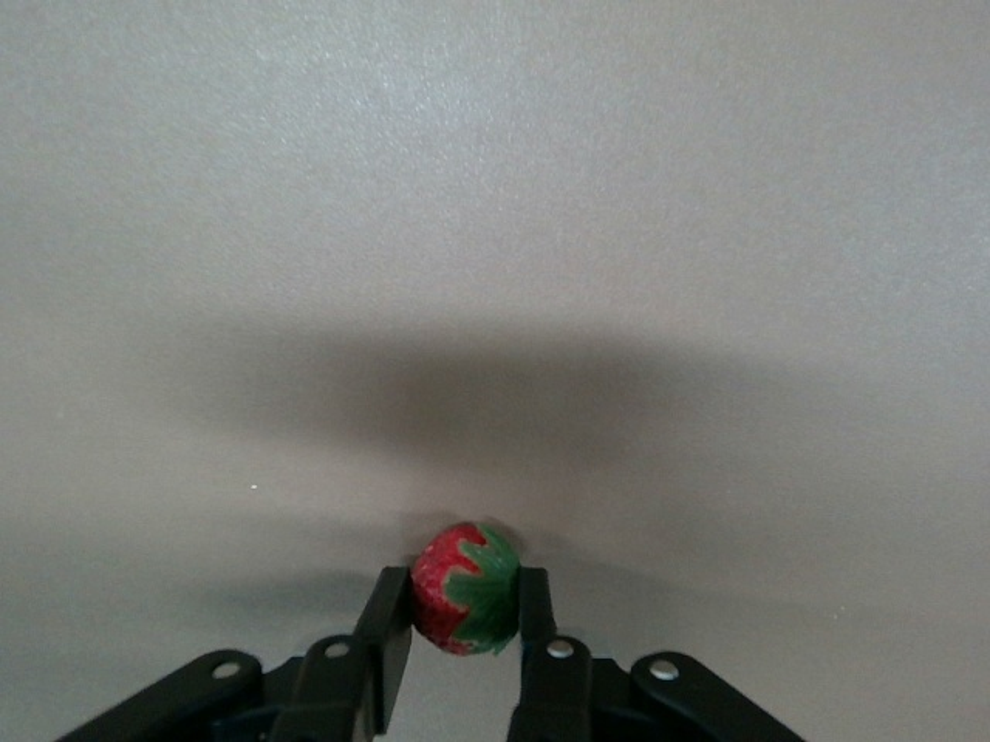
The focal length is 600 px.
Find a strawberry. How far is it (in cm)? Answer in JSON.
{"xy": [466, 602], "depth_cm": 14.2}
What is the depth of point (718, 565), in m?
0.170
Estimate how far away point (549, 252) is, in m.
0.150
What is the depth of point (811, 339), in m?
0.158
